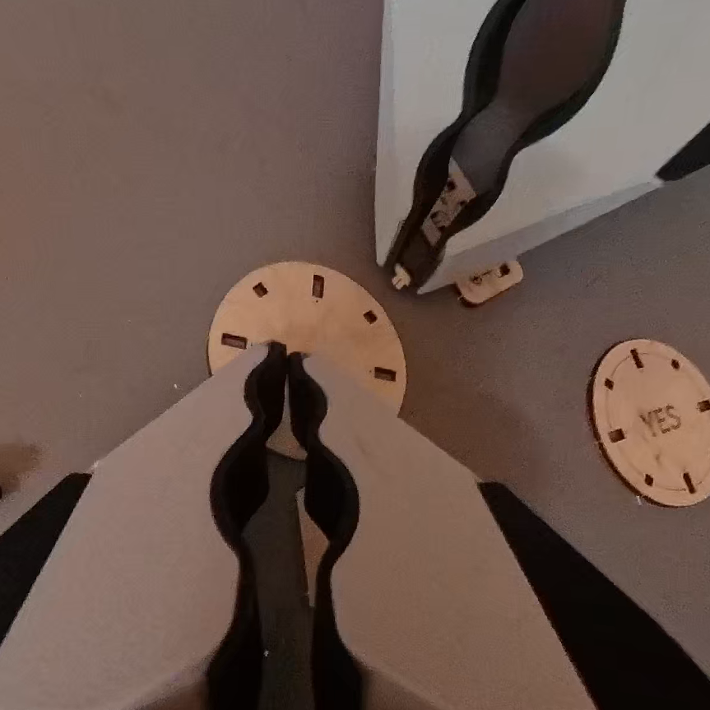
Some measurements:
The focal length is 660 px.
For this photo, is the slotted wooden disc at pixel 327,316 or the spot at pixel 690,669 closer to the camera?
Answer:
The nearer one is the spot at pixel 690,669.
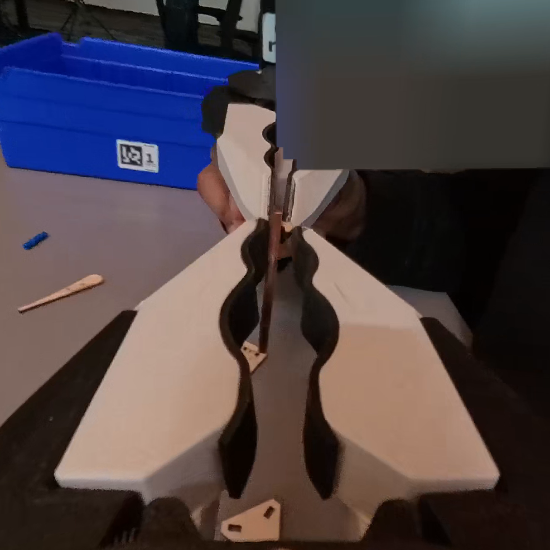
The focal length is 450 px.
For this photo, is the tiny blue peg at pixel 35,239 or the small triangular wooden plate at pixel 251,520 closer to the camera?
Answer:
The nearer one is the small triangular wooden plate.
